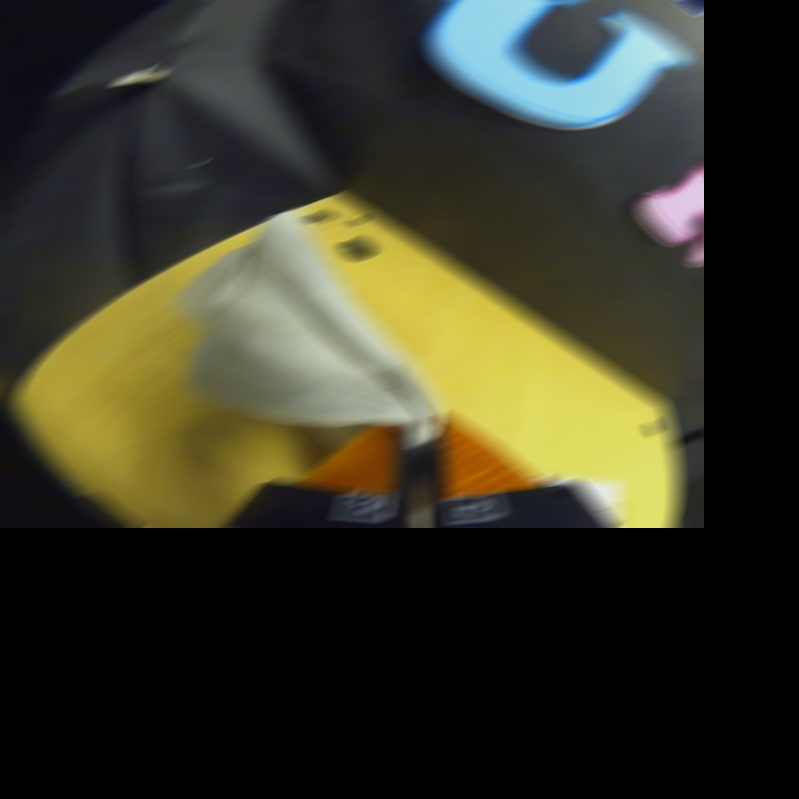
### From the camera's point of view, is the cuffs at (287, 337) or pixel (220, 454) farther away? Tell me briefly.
Pixel (220, 454) is further.

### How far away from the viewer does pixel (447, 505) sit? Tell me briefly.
It's about 5.1 cm away.

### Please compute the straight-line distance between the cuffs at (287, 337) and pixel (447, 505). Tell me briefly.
It comes to 11.4 cm.

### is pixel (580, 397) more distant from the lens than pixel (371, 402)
Yes.

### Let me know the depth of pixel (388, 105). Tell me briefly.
Pixel (388, 105) sits about 37.8 cm away.

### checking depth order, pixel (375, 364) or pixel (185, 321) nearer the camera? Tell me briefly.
Pixel (375, 364), I think.

